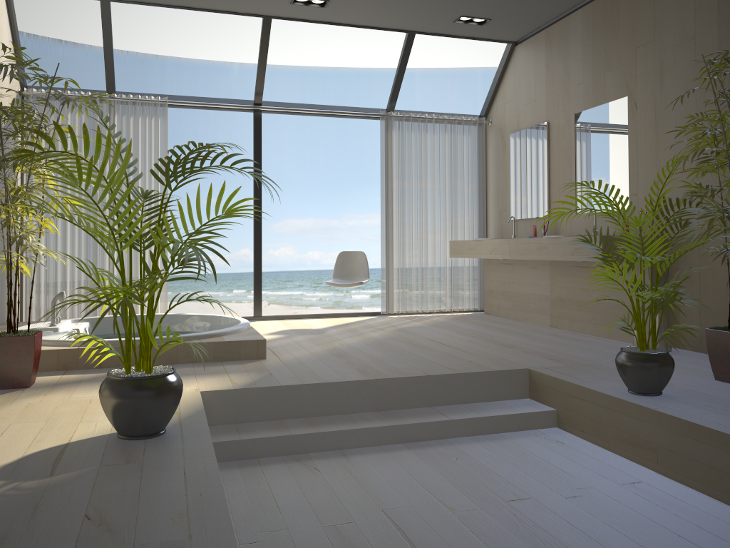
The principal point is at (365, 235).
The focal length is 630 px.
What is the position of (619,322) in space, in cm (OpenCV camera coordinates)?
(128, 43, 317)

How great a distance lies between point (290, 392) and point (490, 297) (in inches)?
147

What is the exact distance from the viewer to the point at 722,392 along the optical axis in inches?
118

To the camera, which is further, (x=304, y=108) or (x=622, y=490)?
(x=304, y=108)

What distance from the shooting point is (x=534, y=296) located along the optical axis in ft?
18.9

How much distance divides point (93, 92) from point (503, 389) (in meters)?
4.49

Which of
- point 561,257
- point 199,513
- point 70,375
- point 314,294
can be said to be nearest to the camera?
point 199,513

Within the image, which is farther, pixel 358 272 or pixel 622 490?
pixel 358 272

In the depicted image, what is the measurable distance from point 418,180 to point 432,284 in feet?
3.58

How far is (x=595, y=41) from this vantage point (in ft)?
16.9

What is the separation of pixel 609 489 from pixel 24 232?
2.92 metres

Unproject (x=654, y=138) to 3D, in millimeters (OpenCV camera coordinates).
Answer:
(2081, -698, 4531)

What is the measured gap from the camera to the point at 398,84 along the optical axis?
20.9 ft

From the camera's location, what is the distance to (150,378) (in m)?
2.29

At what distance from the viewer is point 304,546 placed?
203 cm

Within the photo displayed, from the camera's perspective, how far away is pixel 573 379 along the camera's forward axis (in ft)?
10.9

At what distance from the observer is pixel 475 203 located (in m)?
6.78

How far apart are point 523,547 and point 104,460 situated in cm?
139

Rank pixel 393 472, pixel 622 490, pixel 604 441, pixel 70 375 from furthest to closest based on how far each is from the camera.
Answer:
pixel 70 375, pixel 604 441, pixel 393 472, pixel 622 490

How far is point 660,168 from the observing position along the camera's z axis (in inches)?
176

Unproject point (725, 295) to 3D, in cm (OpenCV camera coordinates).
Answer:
(226, 37, 396)

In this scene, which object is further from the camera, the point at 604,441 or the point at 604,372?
the point at 604,372

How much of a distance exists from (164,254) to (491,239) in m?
3.83
